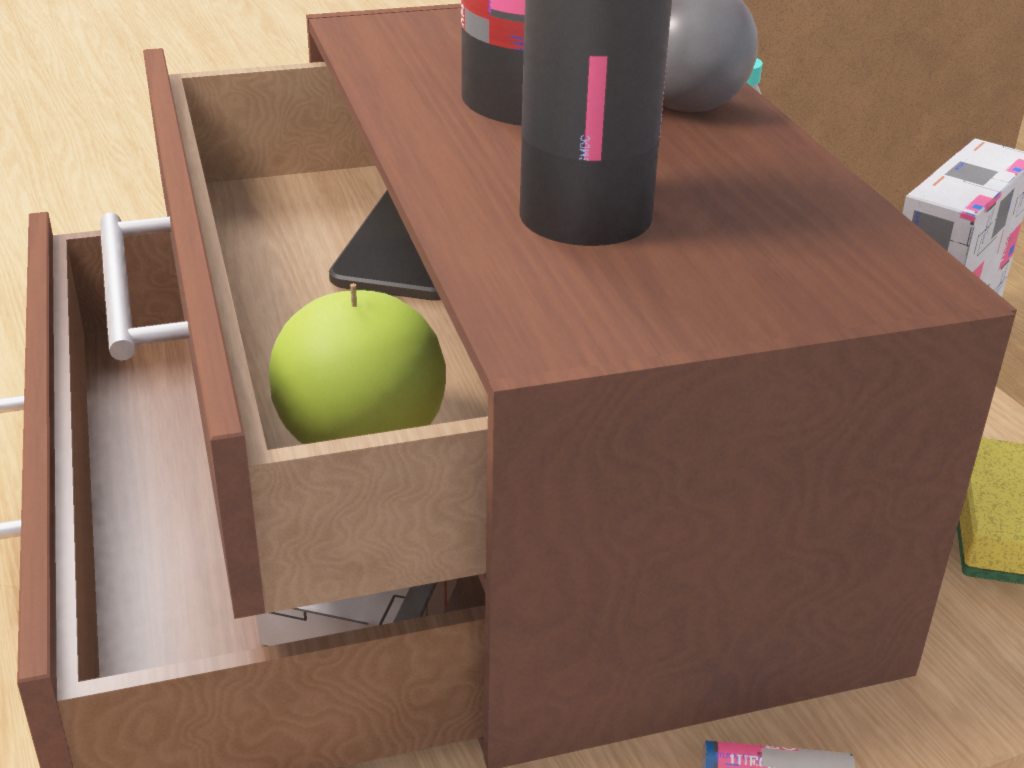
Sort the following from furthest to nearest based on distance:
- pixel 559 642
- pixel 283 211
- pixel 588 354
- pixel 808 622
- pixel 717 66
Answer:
pixel 283 211 > pixel 717 66 > pixel 808 622 > pixel 559 642 > pixel 588 354

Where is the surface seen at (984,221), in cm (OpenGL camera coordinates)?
(23.6, 8.1, -65.3)

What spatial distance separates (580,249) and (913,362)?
5.74 inches

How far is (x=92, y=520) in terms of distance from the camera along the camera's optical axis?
705mm

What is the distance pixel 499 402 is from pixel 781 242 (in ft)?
0.563

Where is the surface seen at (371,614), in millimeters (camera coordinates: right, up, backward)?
(-65, -107, -607)

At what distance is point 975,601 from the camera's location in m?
0.683

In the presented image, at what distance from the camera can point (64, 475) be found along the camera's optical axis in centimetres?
62.5

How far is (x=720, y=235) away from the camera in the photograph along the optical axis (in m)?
0.576

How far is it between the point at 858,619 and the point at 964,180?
235mm

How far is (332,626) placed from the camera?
0.611 meters

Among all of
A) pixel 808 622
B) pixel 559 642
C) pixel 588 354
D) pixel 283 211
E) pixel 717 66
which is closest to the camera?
pixel 588 354

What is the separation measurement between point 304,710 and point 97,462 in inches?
10.44

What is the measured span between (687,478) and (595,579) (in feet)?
0.191

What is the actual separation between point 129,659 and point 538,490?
0.244m

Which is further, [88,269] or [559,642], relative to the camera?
[88,269]

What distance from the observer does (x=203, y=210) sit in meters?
0.643

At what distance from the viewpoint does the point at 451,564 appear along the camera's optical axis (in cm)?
52.8

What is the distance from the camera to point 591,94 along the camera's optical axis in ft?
1.729

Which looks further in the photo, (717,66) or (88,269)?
(88,269)

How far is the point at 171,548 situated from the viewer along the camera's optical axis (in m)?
0.688

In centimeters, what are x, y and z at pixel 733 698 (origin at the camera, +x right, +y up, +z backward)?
(10.3, -14.6, -60.7)

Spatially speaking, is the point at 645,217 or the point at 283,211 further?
the point at 283,211
